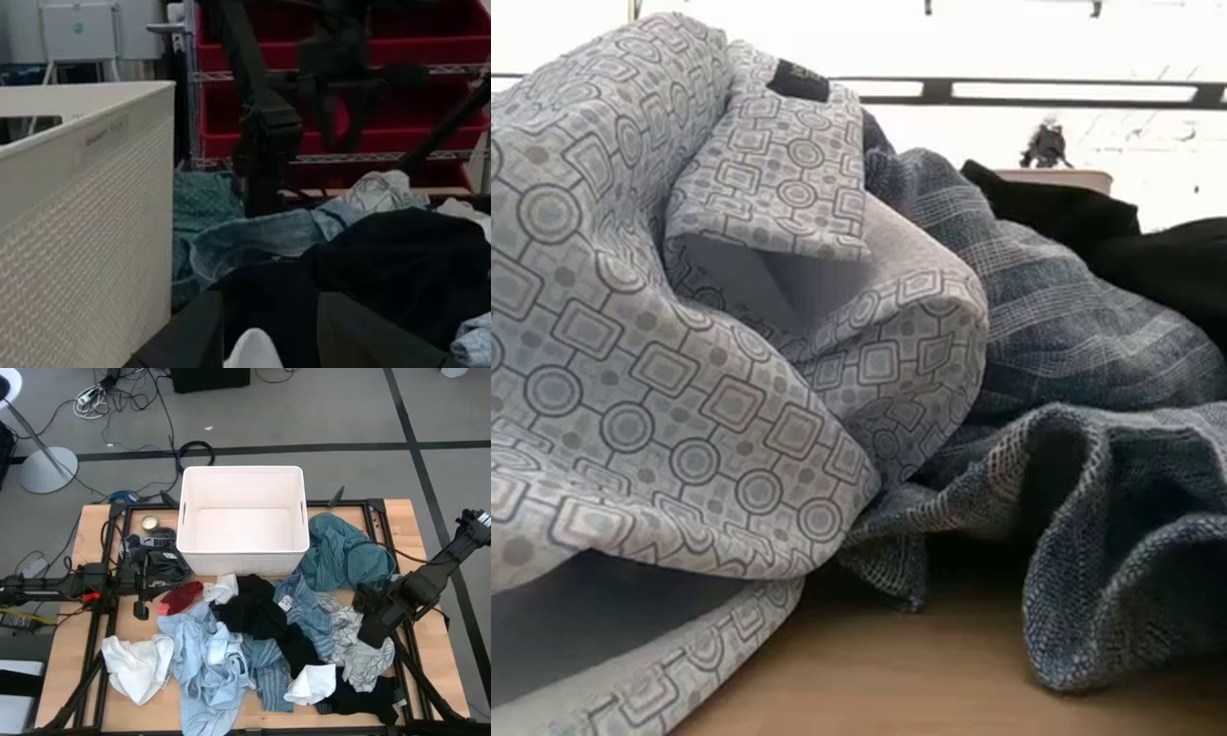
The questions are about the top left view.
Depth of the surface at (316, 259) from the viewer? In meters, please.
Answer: Around 0.365 m
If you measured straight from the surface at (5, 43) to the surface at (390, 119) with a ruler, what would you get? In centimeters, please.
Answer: Around 529.7 cm
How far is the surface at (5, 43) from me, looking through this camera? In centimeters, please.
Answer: Around 593.3 cm
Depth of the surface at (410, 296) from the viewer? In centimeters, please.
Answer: Around 31.0 cm
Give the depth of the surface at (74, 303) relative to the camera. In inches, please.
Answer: Around 8.5 in
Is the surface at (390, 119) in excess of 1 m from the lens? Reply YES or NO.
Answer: YES
